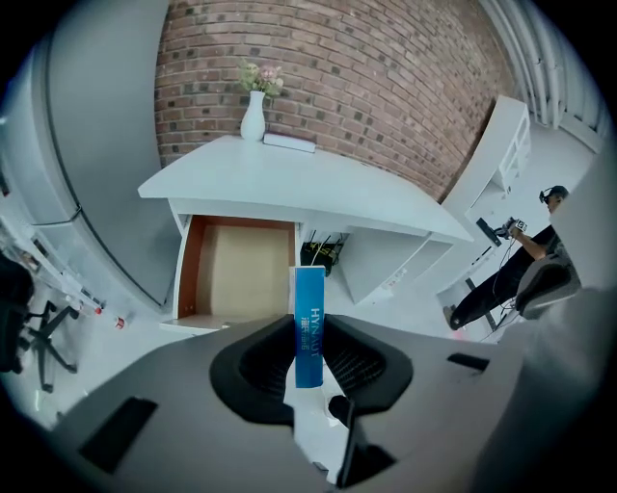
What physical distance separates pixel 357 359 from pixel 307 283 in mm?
60

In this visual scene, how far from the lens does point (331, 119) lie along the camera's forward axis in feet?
2.045

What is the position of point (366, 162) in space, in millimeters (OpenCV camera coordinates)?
(376, -547, 837)

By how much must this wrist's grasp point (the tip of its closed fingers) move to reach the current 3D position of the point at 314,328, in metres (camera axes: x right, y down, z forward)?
(-0.004, 0.009, -0.009)

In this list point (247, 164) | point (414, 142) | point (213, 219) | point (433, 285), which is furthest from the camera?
point (433, 285)

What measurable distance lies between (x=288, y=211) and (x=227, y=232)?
0.893ft

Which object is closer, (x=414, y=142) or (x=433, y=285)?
(x=414, y=142)

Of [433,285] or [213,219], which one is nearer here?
[213,219]

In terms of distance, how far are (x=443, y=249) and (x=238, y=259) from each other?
1035 mm

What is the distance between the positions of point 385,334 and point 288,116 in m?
0.874

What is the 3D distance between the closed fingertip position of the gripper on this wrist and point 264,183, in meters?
0.277

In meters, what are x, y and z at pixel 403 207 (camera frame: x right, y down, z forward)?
(0.330, -0.135, 0.451)

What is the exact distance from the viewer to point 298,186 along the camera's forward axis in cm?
31.6

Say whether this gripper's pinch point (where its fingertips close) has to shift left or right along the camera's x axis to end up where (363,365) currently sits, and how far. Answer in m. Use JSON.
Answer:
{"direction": "right", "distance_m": 0.023}

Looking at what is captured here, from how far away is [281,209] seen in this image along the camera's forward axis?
0.298 meters

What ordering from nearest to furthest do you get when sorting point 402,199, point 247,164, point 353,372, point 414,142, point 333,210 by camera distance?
point 353,372 → point 333,210 → point 247,164 → point 402,199 → point 414,142

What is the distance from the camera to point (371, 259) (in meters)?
0.861

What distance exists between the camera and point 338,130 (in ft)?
2.199

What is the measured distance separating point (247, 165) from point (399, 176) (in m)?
1.109

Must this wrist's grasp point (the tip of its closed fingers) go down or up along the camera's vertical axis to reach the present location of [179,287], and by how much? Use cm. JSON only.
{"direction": "down", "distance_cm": 4.6}

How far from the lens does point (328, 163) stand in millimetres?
540

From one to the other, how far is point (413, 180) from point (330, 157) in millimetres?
850

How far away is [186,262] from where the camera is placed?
312 millimetres

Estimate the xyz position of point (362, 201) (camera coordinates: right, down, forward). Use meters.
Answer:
(0.138, -0.116, 0.360)

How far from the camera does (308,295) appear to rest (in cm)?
10.3

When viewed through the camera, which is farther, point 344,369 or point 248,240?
point 248,240

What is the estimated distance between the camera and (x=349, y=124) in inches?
25.72
